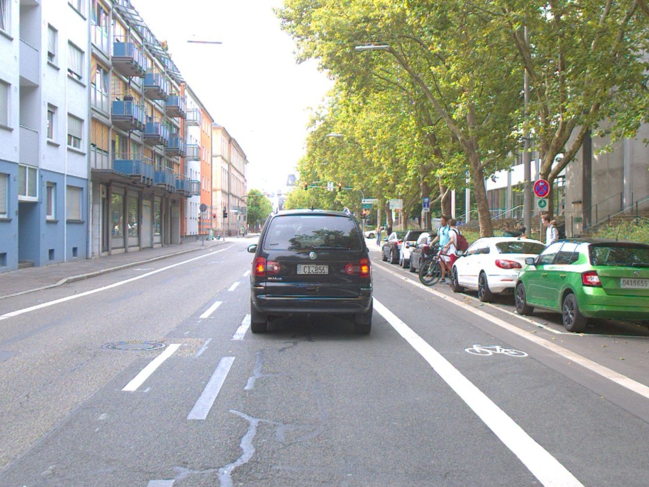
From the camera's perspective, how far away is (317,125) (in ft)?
254

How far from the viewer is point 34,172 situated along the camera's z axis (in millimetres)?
28168

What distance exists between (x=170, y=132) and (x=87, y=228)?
25584mm

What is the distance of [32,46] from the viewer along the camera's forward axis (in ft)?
92.7

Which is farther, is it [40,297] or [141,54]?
[141,54]

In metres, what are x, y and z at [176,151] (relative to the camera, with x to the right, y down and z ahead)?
(-10.35, -6.14, 55.34)

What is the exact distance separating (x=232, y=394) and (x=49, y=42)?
2516 centimetres

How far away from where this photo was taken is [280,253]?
1051 centimetres

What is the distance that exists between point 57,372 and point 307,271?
3567 mm

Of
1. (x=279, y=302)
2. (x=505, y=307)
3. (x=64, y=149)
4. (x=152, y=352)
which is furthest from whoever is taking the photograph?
(x=64, y=149)

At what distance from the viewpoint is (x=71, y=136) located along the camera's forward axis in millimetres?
32566

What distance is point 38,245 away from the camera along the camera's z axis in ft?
93.2

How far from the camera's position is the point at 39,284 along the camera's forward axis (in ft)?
72.9

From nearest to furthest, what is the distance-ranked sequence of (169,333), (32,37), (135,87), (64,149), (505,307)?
1. (169,333)
2. (505,307)
3. (32,37)
4. (64,149)
5. (135,87)

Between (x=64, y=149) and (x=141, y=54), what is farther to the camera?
(x=141, y=54)

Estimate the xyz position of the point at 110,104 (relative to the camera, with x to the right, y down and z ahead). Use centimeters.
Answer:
(-1055, -654, 3905)

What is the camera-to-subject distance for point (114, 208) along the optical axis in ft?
141

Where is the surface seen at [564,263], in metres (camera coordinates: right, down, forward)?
(4.11, 0.33, 13.70)

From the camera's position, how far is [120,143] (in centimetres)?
4158

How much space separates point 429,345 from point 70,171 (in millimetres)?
24533

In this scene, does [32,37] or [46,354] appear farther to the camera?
[32,37]

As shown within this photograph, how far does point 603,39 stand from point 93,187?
76.7ft

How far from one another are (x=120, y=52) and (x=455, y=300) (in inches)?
1062
